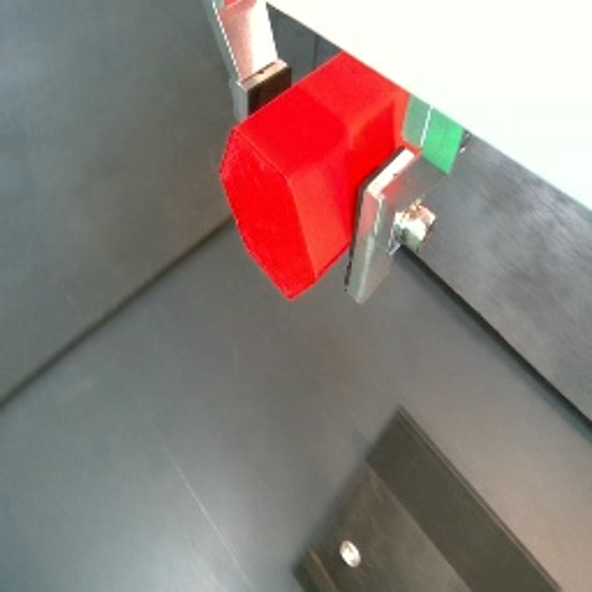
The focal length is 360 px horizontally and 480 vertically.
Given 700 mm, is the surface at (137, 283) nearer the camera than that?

Yep

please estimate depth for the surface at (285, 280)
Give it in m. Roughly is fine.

0.14

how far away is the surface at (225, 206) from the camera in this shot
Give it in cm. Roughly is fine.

35

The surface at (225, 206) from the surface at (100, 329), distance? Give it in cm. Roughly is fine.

14

